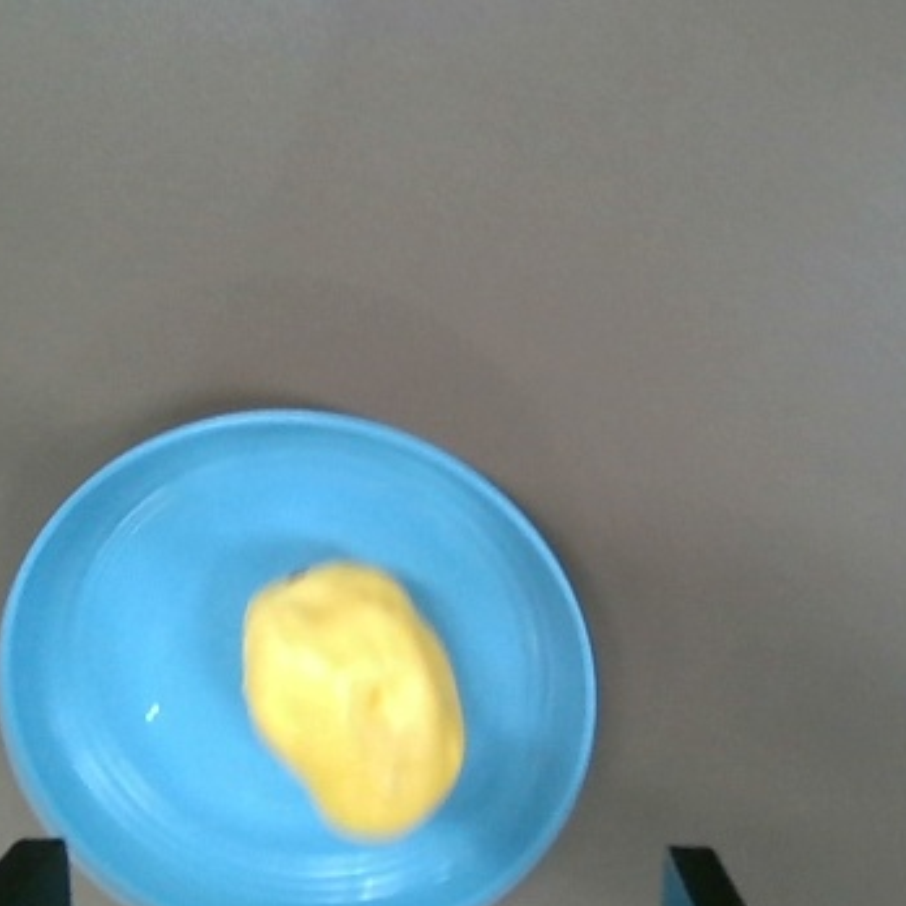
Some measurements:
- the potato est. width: 6.0cm
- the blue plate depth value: 34.5cm
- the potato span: 8.7cm
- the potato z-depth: 29.3cm
